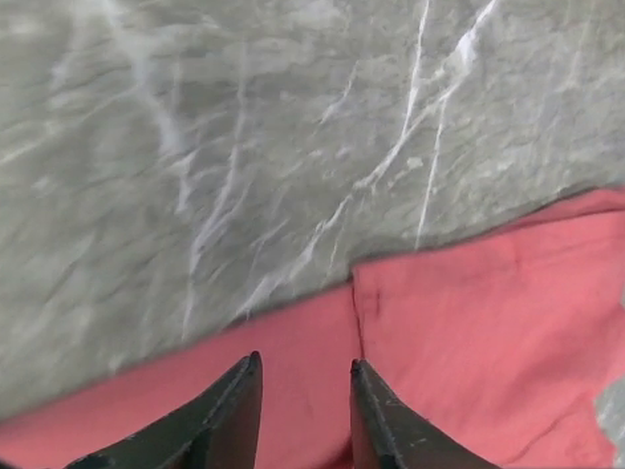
(1) fingertips to the red cloth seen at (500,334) under 7.6 cm?
A) No
B) Yes
Solution: A
